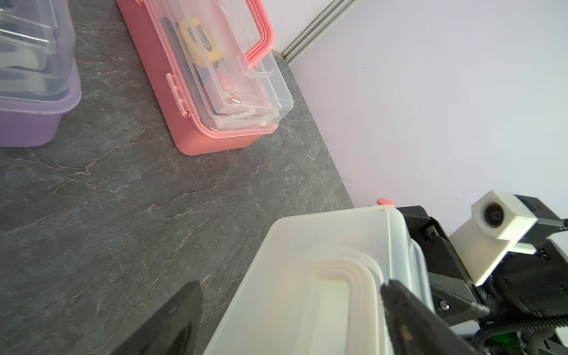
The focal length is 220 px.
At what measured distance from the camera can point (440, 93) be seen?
1.873ft

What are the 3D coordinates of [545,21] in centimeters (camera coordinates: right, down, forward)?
(57.7, -32.3, 45.6)

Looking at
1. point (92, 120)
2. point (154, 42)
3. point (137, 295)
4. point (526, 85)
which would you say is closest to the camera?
point (137, 295)

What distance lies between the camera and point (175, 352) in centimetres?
8.1

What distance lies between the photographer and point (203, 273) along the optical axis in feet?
0.891

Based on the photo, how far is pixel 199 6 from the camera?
257 millimetres

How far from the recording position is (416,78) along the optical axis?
1.933 ft

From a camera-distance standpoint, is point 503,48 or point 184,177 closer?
point 184,177

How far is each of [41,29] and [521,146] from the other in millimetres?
827

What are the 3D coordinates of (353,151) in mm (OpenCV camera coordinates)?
(226, -79, 694)

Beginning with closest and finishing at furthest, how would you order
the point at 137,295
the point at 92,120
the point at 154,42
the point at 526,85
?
the point at 137,295, the point at 92,120, the point at 154,42, the point at 526,85

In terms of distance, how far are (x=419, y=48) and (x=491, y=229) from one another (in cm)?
58.2

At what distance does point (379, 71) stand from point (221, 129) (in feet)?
1.839

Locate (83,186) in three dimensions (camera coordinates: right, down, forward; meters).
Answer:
(-0.196, 0.008, 0.216)

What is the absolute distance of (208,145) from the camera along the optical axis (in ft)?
0.983

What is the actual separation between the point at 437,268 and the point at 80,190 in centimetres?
34.4

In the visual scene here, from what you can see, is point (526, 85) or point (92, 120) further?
point (526, 85)

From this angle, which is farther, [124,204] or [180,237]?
[180,237]

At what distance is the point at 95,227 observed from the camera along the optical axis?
21.2cm

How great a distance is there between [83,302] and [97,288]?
1.2 cm

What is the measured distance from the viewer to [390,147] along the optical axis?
648mm

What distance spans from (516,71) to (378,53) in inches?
12.54

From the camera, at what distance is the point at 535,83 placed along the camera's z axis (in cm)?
48.3
